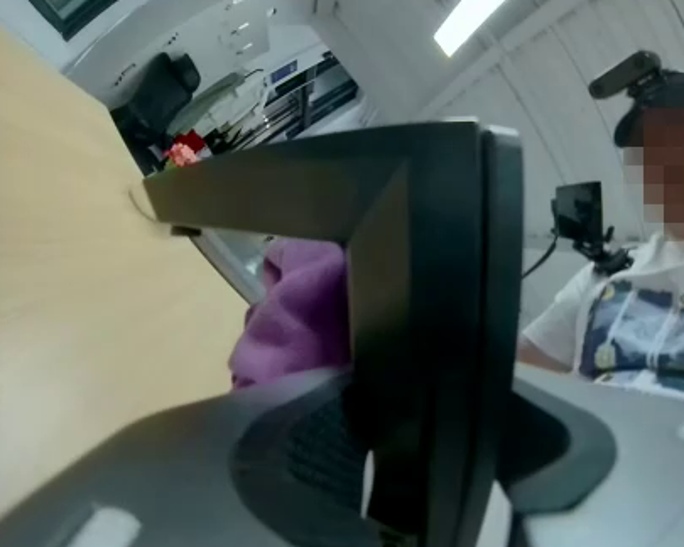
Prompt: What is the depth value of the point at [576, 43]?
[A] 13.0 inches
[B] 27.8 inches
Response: [B] 27.8 inches

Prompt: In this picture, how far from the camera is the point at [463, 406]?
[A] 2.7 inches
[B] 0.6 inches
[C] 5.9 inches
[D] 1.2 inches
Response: [A] 2.7 inches

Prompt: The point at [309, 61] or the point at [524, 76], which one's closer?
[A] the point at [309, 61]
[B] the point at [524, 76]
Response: [B] the point at [524, 76]

